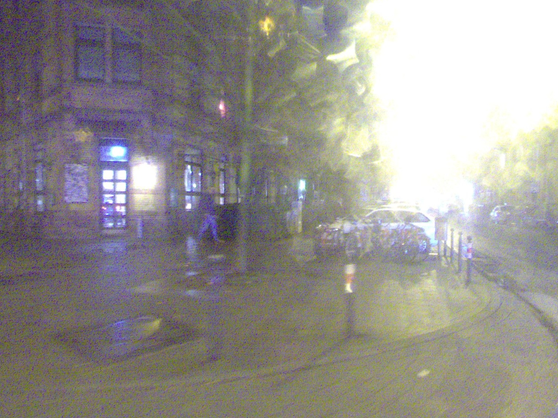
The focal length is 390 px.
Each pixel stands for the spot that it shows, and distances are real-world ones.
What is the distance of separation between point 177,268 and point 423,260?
6453mm

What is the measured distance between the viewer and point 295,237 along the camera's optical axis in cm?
1567

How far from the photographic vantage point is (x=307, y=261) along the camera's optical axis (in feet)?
31.3

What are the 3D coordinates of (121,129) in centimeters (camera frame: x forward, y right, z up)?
(1432, -588, 285)

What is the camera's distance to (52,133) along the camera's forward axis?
14087 millimetres

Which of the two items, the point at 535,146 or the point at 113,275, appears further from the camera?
the point at 535,146

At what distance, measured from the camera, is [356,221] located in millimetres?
10533

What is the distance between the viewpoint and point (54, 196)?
46.0 ft

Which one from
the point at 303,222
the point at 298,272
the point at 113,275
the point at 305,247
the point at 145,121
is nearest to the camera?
the point at 113,275

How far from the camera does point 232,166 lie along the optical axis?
20.9 meters

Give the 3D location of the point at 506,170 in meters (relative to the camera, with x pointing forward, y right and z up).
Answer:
(46.33, 25.97, 4.25)

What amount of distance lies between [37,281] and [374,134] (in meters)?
71.9

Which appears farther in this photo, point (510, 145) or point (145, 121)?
point (510, 145)

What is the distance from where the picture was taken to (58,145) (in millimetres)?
13767

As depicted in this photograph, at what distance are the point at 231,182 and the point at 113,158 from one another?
24.1ft

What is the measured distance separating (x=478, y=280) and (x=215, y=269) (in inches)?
210

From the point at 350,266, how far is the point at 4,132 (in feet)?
60.5

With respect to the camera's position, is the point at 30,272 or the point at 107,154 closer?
the point at 30,272

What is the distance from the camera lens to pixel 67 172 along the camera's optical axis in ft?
45.5

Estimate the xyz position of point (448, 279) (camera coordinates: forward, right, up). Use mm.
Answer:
(8129, 3420, -1375)

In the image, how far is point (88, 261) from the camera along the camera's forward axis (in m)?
8.90

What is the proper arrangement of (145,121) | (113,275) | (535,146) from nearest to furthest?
1. (113,275)
2. (145,121)
3. (535,146)

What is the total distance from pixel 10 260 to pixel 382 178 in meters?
66.1
